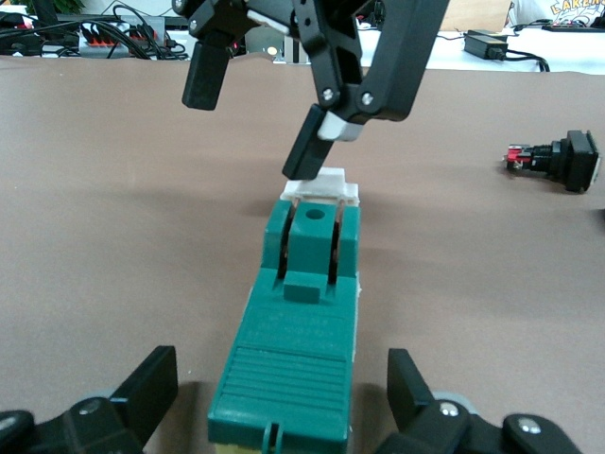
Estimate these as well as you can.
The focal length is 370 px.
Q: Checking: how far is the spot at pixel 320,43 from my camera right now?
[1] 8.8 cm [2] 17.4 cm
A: [2] 17.4 cm
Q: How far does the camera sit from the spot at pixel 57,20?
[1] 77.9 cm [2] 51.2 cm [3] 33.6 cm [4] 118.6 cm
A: [1] 77.9 cm
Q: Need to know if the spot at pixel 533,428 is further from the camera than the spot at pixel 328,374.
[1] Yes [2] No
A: [2] No
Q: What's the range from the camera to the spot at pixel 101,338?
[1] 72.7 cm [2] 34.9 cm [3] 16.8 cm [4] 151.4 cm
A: [3] 16.8 cm
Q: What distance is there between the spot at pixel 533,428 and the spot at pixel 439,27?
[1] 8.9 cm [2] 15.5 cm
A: [2] 15.5 cm
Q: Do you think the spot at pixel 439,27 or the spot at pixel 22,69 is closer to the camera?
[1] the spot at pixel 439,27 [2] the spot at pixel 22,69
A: [1] the spot at pixel 439,27
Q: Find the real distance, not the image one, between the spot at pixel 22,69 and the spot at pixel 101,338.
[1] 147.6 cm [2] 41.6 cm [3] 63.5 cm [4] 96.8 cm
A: [3] 63.5 cm
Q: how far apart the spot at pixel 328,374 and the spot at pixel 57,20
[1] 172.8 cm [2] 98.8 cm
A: [2] 98.8 cm
